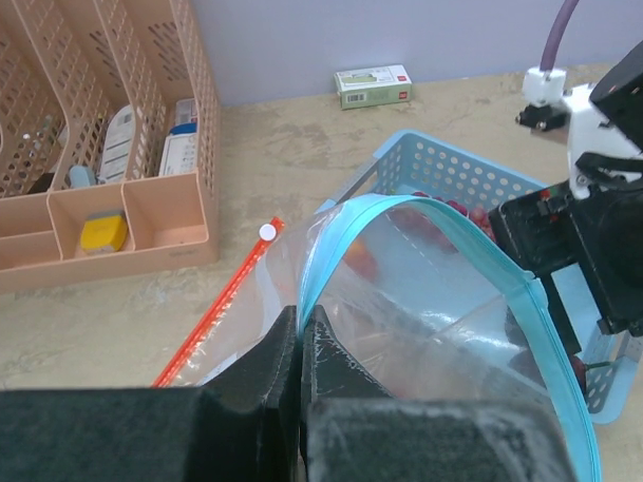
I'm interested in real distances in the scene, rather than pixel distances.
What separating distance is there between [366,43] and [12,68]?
1.621ft

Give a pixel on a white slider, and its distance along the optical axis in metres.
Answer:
[266,232], 0.402 metres

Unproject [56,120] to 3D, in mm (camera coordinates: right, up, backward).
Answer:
(-405, 184, -628)

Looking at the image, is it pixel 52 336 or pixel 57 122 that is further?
pixel 57 122

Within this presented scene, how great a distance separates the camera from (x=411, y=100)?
0.656 meters

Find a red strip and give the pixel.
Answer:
[219, 306]

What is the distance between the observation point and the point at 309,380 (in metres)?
0.081

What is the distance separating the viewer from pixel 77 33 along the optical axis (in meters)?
0.557

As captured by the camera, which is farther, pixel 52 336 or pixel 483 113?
pixel 483 113

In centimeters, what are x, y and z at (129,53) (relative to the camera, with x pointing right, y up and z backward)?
(-24.5, 24.0, -52.5)

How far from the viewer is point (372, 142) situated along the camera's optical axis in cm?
60.0

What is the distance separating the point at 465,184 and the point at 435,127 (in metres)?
0.168

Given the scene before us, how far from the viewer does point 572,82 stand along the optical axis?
0.661m

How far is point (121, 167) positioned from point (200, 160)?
135 mm

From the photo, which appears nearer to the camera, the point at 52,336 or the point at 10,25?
the point at 52,336

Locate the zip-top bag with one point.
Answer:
[407,293]

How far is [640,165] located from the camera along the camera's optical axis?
0.205 meters

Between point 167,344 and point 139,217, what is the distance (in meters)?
0.149

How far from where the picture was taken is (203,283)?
472mm

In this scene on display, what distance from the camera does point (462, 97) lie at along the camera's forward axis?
2.143 ft
